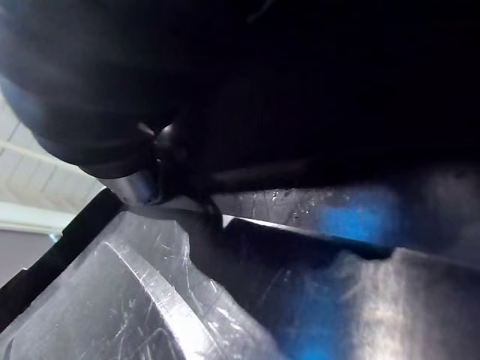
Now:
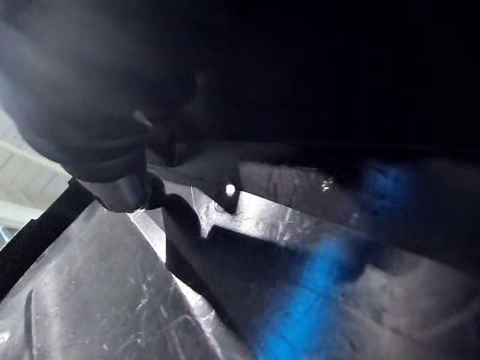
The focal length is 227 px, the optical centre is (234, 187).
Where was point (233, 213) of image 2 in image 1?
moved
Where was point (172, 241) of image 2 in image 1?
on the gripper
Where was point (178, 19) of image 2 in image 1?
on the gripper
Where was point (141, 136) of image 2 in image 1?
on the gripper
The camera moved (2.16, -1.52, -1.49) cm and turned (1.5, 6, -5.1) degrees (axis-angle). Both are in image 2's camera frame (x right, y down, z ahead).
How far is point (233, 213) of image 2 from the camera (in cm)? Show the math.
Same point in image 1: it moved, so can't triangulate
Estimated depth ≈ 8.9 cm
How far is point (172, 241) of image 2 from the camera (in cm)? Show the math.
Same point in image 1: it moves with the camera, so can't triangulate
Estimated depth ≈ 10.0 cm
